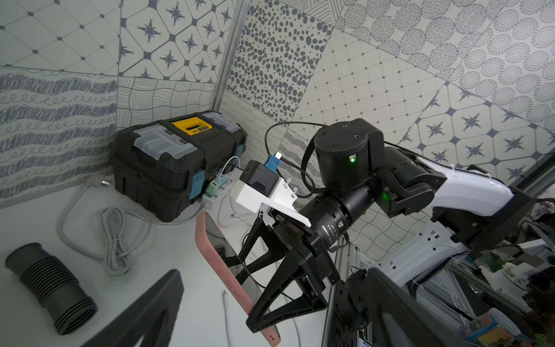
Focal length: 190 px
Would you say pixel x=211, y=191 sits under 1.2 meters away from the camera? yes
Pixel x=390, y=289 from pixel x=361, y=45, distance, in meters? Leave out the unit. 0.704
Which is farther away in this picture, pixel x=430, y=135 or pixel x=357, y=297? pixel x=430, y=135
Distance, pixel x=211, y=191 to pixel x=357, y=297, in meters? Leave out the unit. 0.473
pixel x=361, y=45 or pixel x=390, y=289 nearer to camera pixel x=390, y=289
